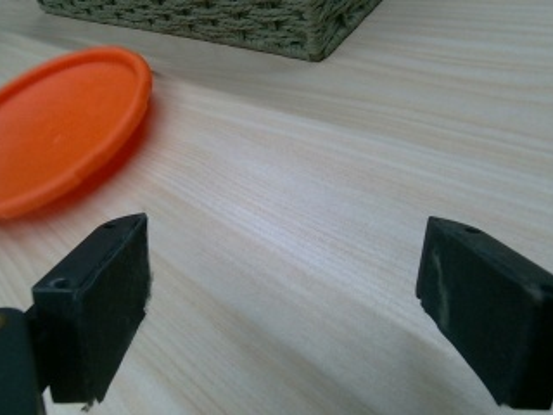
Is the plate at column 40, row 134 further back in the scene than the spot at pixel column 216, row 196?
yes
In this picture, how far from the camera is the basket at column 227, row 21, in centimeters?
Its depth is about 23.9 cm.
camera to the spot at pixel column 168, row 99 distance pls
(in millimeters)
That's 237 mm.
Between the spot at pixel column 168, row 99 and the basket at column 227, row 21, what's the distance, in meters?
approx 0.063 m
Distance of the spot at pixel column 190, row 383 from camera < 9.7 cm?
no
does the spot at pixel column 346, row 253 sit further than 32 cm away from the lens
no
